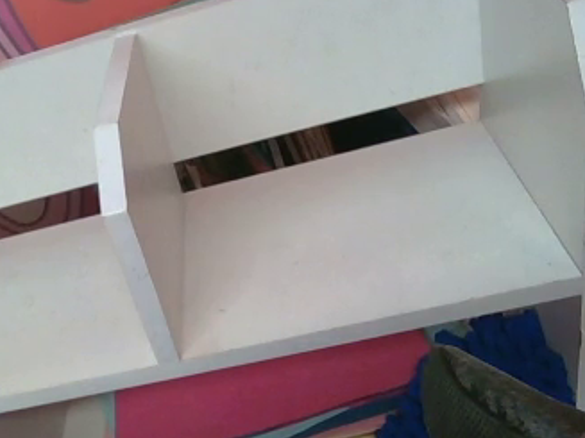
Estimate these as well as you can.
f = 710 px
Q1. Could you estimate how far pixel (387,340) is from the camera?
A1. 435 mm

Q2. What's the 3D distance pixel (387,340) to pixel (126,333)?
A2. 164 mm

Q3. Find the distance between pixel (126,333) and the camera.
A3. 355 mm

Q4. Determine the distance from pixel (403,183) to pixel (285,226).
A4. 70 mm

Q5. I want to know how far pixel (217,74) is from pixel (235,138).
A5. 42 mm

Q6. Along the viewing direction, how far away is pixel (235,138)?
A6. 420 mm

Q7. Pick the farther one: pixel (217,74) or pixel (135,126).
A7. pixel (217,74)

